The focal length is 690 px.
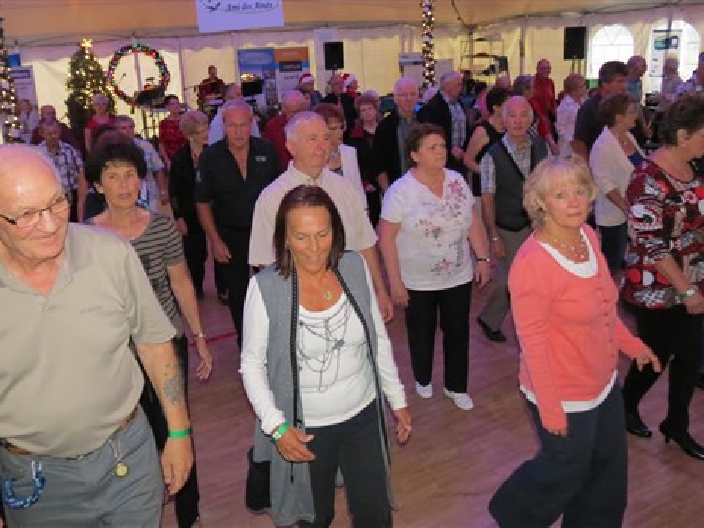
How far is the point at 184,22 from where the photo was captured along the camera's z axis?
14181 millimetres

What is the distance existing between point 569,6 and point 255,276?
1586cm

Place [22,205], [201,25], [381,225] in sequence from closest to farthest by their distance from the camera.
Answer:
[22,205]
[381,225]
[201,25]

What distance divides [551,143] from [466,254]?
406 cm

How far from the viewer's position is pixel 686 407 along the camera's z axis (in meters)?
3.52

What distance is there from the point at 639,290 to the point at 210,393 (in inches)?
111

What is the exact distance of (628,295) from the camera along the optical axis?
10.8 feet

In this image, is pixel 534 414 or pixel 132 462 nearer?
pixel 132 462

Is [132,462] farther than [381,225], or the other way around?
[381,225]

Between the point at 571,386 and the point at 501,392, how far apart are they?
2028 mm

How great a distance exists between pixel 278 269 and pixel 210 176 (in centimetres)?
230

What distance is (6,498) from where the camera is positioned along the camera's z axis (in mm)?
2031

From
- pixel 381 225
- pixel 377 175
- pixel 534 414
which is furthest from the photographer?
pixel 377 175

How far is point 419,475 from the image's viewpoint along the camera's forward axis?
3566 mm

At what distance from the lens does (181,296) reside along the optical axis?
3.11 meters

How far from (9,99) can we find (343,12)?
437 inches

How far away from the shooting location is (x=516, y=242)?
4668 millimetres

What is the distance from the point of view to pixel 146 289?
209 cm

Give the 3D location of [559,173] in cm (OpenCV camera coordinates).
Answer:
(73, -32, 247)

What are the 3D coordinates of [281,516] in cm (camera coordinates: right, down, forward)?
(-25, 91, 247)

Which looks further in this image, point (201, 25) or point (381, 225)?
point (201, 25)

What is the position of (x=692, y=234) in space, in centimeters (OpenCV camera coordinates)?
(157, -14, 322)

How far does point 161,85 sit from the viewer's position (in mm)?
13406
